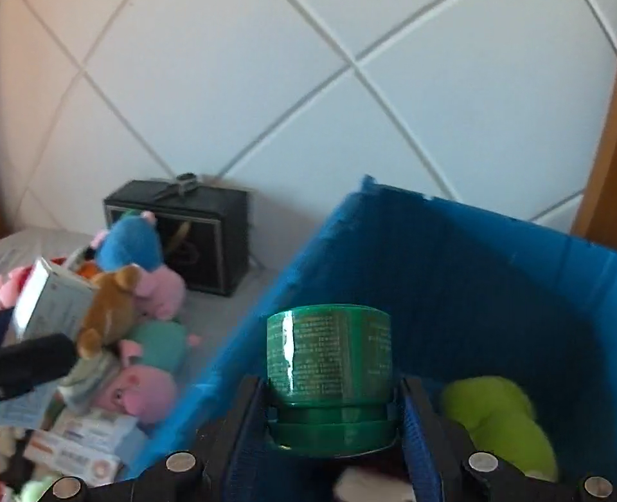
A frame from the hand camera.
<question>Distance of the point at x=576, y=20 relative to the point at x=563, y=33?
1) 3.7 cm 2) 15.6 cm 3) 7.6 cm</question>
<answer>1</answer>
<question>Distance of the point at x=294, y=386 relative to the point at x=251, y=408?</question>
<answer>1.5 cm</answer>
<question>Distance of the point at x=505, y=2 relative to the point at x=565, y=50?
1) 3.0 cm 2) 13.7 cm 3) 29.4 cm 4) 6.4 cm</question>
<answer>2</answer>
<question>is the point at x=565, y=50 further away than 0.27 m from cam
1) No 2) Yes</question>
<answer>2</answer>
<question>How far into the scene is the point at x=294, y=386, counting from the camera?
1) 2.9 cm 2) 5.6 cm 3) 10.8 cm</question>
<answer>3</answer>
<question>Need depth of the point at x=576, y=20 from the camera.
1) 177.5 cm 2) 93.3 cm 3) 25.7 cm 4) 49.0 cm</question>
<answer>4</answer>
